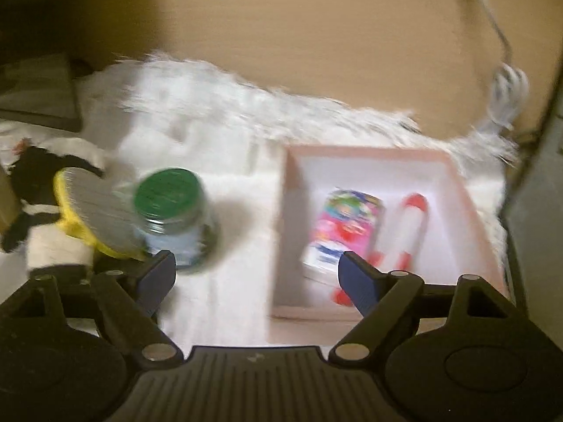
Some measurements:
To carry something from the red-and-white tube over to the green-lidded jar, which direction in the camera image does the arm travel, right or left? Left.
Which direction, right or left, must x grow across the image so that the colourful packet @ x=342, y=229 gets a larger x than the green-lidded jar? Right.
